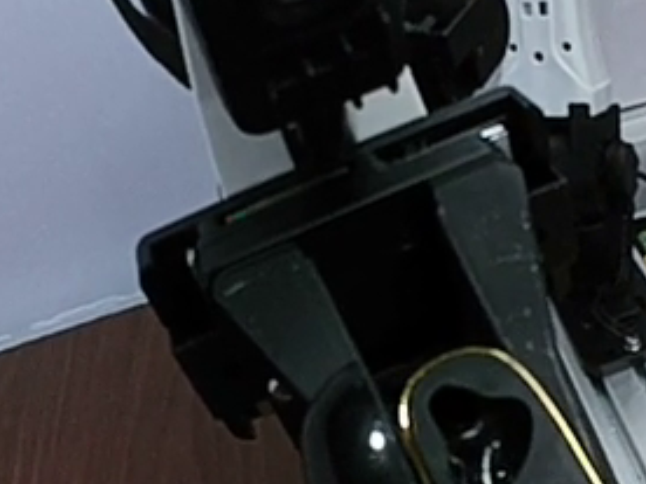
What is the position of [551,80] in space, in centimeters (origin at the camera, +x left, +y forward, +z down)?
(-13.3, 44.3, -9.6)

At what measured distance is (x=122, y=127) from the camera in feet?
2.29

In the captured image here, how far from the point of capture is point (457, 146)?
0.552 feet

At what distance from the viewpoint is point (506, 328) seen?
0.14 m

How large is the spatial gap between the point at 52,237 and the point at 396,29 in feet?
2.25

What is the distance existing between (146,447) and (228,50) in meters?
0.49

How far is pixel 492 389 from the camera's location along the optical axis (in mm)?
120

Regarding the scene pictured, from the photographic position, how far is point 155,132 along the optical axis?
2.309ft

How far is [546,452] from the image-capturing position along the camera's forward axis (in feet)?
0.37

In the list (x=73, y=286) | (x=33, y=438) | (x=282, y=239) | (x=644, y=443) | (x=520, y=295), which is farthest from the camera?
(x=73, y=286)

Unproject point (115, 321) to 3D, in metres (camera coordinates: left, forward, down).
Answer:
(0.193, 0.716, 0.073)

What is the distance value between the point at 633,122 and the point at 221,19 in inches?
25.75

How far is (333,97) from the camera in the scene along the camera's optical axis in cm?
14.3

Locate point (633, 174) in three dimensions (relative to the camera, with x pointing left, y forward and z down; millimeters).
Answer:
(-193, 464, -43)

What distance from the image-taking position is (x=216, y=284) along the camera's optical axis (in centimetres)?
15.9

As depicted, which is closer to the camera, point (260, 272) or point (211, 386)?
point (260, 272)

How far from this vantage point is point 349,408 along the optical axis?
0.11 meters

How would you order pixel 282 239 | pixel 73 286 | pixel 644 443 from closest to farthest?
1. pixel 282 239
2. pixel 644 443
3. pixel 73 286

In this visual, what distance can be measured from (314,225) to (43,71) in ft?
1.91

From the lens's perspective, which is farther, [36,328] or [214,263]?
[36,328]

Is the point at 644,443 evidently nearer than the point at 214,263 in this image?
No

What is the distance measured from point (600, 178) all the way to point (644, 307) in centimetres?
11.1
